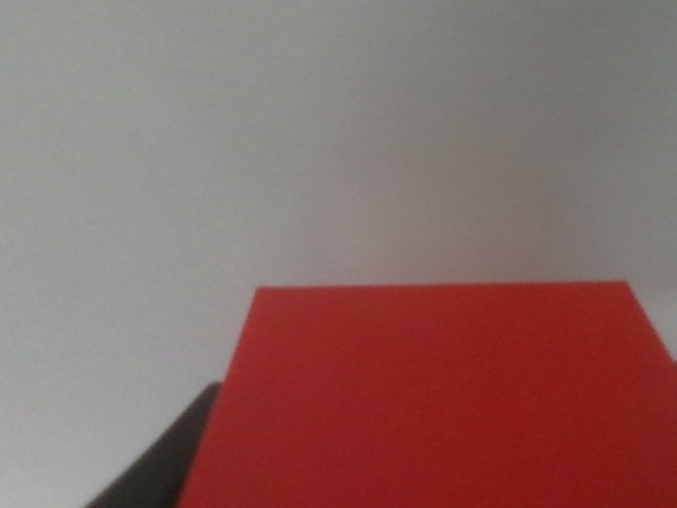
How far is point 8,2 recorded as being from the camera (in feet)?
0.47

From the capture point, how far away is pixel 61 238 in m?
0.16

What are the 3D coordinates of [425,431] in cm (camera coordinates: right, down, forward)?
(0.9, 1.9, 9.4)

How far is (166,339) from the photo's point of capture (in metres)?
0.16

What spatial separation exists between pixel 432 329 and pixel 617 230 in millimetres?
53

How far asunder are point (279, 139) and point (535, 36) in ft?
0.15

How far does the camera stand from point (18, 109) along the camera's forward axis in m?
0.15

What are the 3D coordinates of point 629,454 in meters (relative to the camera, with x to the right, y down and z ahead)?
(0.030, 0.021, 0.091)

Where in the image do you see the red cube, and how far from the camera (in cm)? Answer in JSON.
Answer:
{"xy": [465, 425], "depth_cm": 9.5}

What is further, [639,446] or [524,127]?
[524,127]

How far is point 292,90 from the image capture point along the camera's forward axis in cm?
14.5

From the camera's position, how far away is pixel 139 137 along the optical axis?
5.87 inches

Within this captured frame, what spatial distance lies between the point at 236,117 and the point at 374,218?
0.03 m

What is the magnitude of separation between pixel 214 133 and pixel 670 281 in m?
0.08

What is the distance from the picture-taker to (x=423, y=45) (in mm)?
142

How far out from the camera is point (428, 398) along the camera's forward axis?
10.1 cm

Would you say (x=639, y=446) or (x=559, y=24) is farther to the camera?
(x=559, y=24)
